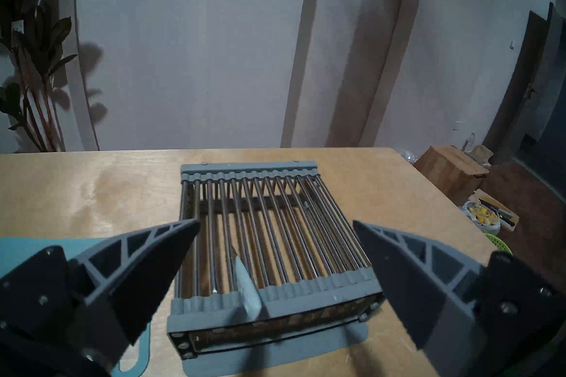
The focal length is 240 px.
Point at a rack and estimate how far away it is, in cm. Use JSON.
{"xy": [272, 236], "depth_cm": 26.3}
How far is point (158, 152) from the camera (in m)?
0.509
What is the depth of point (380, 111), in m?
1.827
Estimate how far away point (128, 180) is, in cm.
42.2
